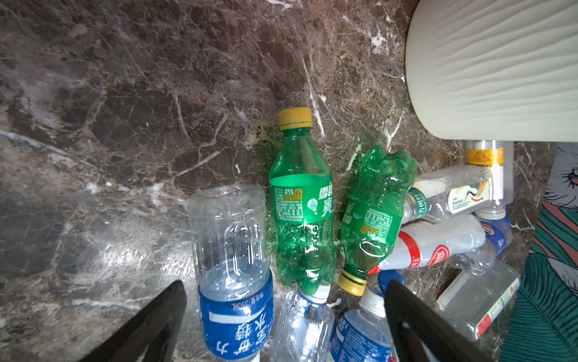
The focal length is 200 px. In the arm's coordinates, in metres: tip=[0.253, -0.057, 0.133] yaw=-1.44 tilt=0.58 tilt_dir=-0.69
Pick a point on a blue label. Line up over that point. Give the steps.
Blue label: at (237, 323)
Going straight down, the gripper lands at: (244, 240)
Error right in the image: about -0.007 m
Error up in the image: about -0.058 m
Image right, in the arm's axes = (cos(yaw), sin(yaw)) = (cos(-1.44), sin(-1.44)) = (0.130, -0.991)
Image up, in the arm's axes = (-sin(yaw), cos(yaw)) = (0.991, 0.130)
Move = error right * image right + error up * image up = -0.007 * (0.130, -0.991) + (-0.058) * (0.991, 0.130) = (-0.058, -0.001) m
New position = tip + move = (0.253, -0.057) + (-0.058, -0.001) = (0.195, -0.058) m
Length of the move = sqrt((-0.058)^2 + (-0.001)^2) = 0.058 m
Lined up before the move (within 0.02 m)? 0.058 >= 0.02, so no
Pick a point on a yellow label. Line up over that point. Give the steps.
Yellow label: at (480, 157)
Going straight down, the gripper lands at: (244, 240)
Error right in the image: about 0.415 m
Error up in the image: about 0.056 m
Image right, in the arm's axes = (cos(yaw), sin(yaw)) = (cos(-1.44), sin(-1.44)) = (0.130, -0.991)
Image up, in the arm's axes = (-sin(yaw), cos(yaw)) = (0.991, 0.130)
Move = error right * image right + error up * image up = 0.415 * (0.130, -0.991) + 0.056 * (0.991, 0.130) = (0.109, -0.404) m
New position = tip + move = (0.253, -0.057) + (0.109, -0.404) = (0.362, -0.461) m
Length of the move = sqrt(0.109^2 + (-0.404)^2) = 0.418 m
Lined up before the move (within 0.02 m)? 0.418 >= 0.02, so no
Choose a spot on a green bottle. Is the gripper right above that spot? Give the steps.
Green bottle: at (299, 175)
Going straight down, the gripper lands at: (244, 240)
Error right in the image: about 0.050 m
Error up in the image: about 0.043 m
Image right, in the arm's axes = (cos(yaw), sin(yaw)) = (cos(-1.44), sin(-1.44)) = (0.130, -0.991)
Image up, in the arm's axes = (-sin(yaw), cos(yaw)) = (0.991, 0.130)
Move = error right * image right + error up * image up = 0.050 * (0.130, -0.991) + 0.043 * (0.991, 0.130) = (0.049, -0.044) m
New position = tip + move = (0.253, -0.057) + (0.049, -0.044) = (0.302, -0.101) m
Length of the move = sqrt(0.049^2 + (-0.044)^2) = 0.066 m
Lined up (within 0.02 m)? 0.066 >= 0.02, so no
